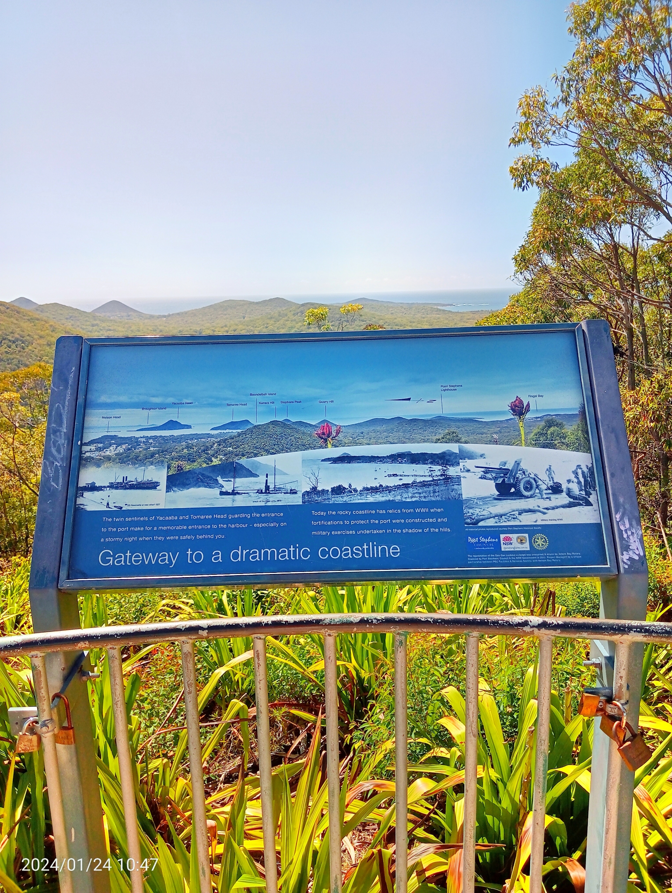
- Tell me which of the blue metal sign frame near (x=598, y=432) and the padlock on railing near (x=626, y=738) sits nearer to the lens. Reply in plain English.
- Comparing the blue metal sign frame near (x=598, y=432) and the padlock on railing near (x=626, y=738), the smaller distance from the camera belongs to the padlock on railing.
- How far away does the ship photograph near (x=121, y=487) sit from the point where this was shot? Reply in plain English.
- The camera is separated from the ship photograph near (x=121, y=487) by 1204 millimeters.
- What is the depth value of the artillery gun photograph near (x=526, y=486)? Reply in plain English.
- In camera coordinates, the artillery gun photograph near (x=526, y=486) has a depth of 1192 millimeters.
- The spot at (x=546, y=450) is how far from the blue metal sign frame near (x=598, y=432)? Reply in plain English.
- The real-world distance between the blue metal sign frame near (x=598, y=432) and the spot at (x=546, y=450) is approximately 88 millimeters.
- How far does the camera sit from the spot at (x=604, y=651)? Reply in plain English.
- From the viewpoint of this photo, the spot at (x=604, y=651) is 1090 millimeters away.
- Looking at this photo, what's the depth of the spot at (x=546, y=450)? Reply in plain English.
- From the viewpoint of this photo, the spot at (x=546, y=450) is 1210 millimeters away.
- Estimate, in the real 3D scene, the distance from the ship photograph near (x=121, y=487) to the padlock on railing near (x=626, y=738). Reply in plain English.
- As the crow flies, the ship photograph near (x=121, y=487) to the padlock on railing near (x=626, y=738) is 850 millimeters.
- Depth estimate for the spot at (x=300, y=409), please. Reply in plain English.
- The distance between the lens and the spot at (x=300, y=409) is 1274 millimeters.
